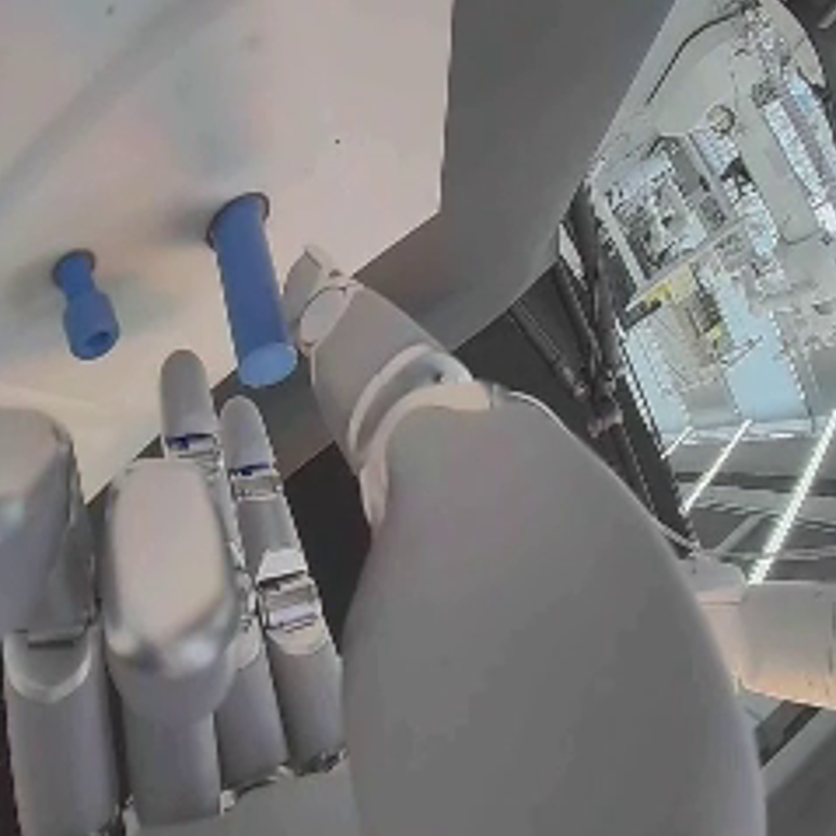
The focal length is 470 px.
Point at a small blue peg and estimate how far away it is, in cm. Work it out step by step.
Location: (85, 295)
Edges: (66, 252), (101, 355)
Apparent size = sqrt((101 - 66)**2 + (355 - 252)**2) = 109 px
Real size ~ 2.5 cm
Distance = focal length * real size / apparent size = 470 * 2.5 / 109 = 10.8 cm
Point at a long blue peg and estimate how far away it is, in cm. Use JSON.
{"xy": [250, 288], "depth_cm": 12.2}
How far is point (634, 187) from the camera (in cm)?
276.0
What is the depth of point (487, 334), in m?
0.669
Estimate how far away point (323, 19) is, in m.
0.095
